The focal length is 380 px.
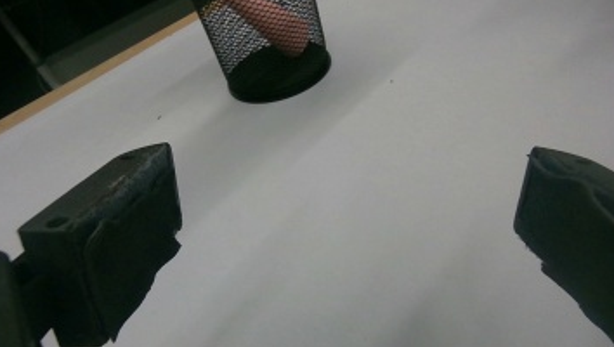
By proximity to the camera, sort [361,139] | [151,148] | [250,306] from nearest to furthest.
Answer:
1. [151,148]
2. [250,306]
3. [361,139]

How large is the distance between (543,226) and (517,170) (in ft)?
0.345

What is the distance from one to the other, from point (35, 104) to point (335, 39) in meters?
0.341

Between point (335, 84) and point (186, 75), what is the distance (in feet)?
0.498

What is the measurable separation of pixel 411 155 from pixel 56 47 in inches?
68.96

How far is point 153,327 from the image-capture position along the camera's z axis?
164mm

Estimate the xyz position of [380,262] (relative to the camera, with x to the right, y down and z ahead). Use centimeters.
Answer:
(3.2, 3.8, 16.0)

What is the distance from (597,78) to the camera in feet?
0.685

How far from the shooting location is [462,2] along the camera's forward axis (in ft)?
1.044

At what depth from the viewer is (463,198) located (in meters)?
0.172

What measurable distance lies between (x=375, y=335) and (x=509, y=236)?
7.0 centimetres

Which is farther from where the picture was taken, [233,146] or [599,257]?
[233,146]

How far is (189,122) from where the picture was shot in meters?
0.283

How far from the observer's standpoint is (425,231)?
0.165 m

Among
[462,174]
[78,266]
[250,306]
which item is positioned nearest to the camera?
[78,266]

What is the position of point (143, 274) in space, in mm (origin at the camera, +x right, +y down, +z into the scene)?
(-34, 21, 79)

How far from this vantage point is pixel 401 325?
13.8cm

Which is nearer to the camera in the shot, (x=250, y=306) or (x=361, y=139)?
(x=250, y=306)

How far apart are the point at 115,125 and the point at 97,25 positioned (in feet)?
5.212

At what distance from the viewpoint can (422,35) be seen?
292 millimetres

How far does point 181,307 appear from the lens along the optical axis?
16.8 cm

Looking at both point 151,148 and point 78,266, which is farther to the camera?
point 151,148

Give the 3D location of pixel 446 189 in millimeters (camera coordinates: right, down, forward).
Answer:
(67, 8, 179)
